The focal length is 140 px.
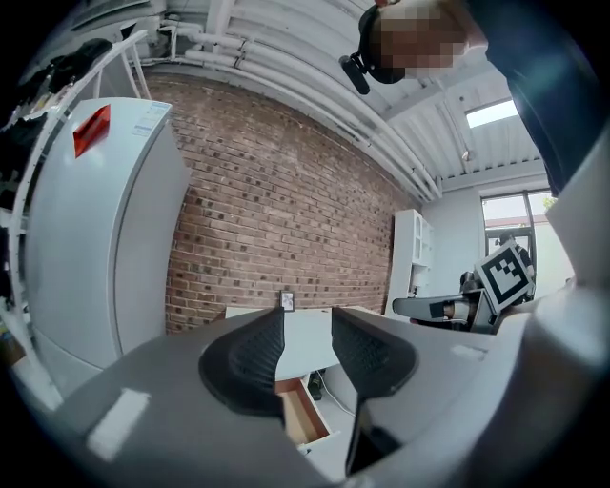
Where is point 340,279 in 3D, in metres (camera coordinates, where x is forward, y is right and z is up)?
(1.259, 0.305, -0.362)

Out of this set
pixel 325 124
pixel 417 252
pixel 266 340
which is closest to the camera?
pixel 266 340

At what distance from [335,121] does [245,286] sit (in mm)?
1601

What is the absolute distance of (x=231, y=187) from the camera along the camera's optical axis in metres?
0.845

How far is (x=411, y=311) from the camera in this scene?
0.159m

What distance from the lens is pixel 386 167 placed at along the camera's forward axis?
67.31 inches

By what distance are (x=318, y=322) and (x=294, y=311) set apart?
20.6cm

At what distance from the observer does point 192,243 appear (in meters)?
0.725

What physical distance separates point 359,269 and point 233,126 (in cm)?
166.8

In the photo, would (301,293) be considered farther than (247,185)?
Yes

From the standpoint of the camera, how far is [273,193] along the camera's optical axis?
984mm

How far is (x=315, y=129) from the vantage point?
1187 mm

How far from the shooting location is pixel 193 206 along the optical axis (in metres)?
0.729

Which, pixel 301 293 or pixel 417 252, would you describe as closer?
pixel 301 293

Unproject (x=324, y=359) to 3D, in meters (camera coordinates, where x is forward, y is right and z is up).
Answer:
(0.480, 0.070, -0.486)

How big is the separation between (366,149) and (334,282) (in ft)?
5.097

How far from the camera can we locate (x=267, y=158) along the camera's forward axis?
3.164 feet

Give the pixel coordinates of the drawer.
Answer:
[297,414]
